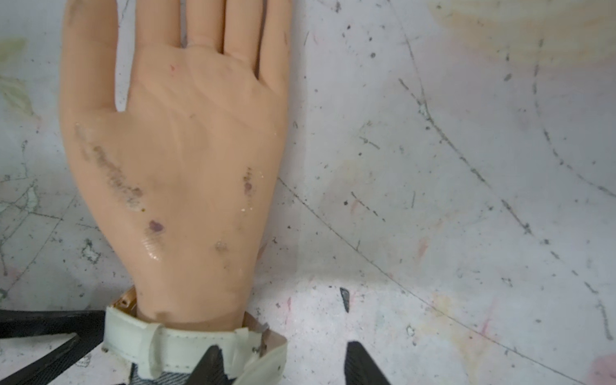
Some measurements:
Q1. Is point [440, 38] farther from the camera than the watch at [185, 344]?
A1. Yes.

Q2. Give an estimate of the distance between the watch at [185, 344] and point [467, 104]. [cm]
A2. 16 cm.

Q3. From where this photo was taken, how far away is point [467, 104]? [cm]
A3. 14 cm.

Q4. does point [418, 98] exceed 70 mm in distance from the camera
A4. Yes.

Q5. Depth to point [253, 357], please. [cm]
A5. 11 cm.

